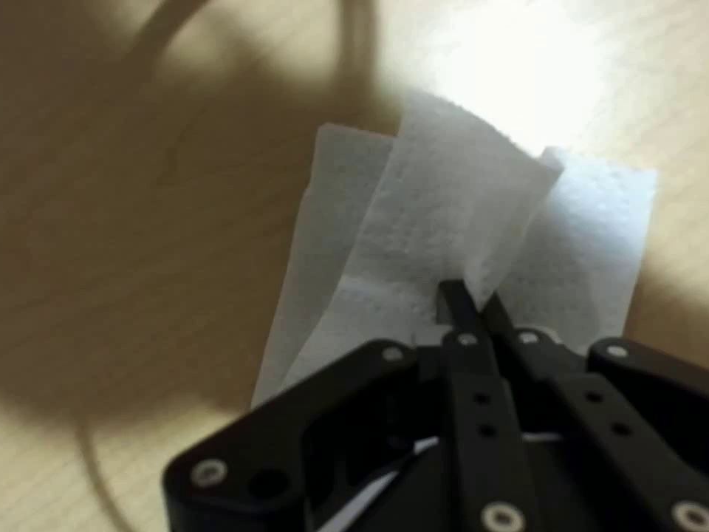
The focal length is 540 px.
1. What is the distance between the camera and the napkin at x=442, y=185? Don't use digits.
seventeen centimetres
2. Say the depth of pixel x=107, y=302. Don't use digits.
twenty-one centimetres
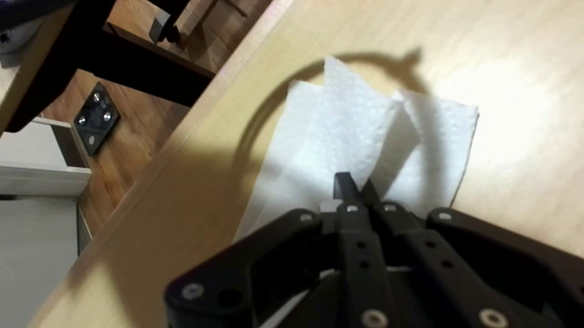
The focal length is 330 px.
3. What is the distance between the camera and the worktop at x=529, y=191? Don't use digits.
fourteen centimetres
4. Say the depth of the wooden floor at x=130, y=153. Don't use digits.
one hundred forty-eight centimetres
